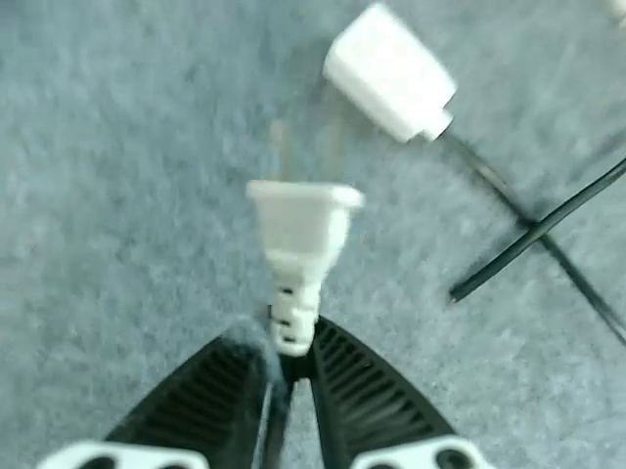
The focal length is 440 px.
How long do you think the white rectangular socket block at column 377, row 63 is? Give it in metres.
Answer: Based on the photo, the length of the white rectangular socket block at column 377, row 63 is estimated at 0.055 metres.
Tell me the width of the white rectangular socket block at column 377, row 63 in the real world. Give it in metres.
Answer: The physical width of the white rectangular socket block at column 377, row 63 comes out to 0.034 metres.
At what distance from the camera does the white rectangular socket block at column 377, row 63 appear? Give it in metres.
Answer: The camera sees the white rectangular socket block at column 377, row 63 at a depth of 0.170 metres.
